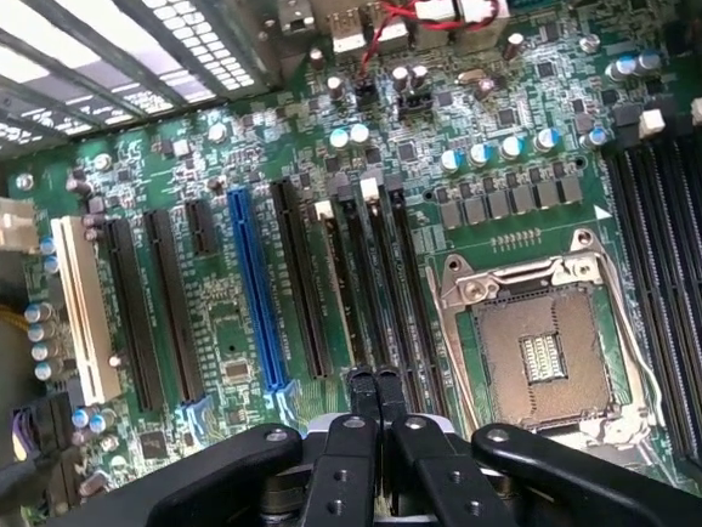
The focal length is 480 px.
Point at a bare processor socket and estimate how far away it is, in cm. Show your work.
Pixel: (544, 349)
Endpoints: (529, 297), (557, 425)
Size in pixels = sqrt((557 - 529)^2 + (425 - 297)^2) = 131 px
Actual size: about 5.6 cm
Depth = focal length * actual size / size in pixels = 480 * 5.6 / 131 = 20.5 cm
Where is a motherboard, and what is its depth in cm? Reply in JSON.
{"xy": [483, 136], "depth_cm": 21.0}
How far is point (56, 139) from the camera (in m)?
0.22
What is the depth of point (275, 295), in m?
0.22
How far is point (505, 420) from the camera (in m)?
0.20
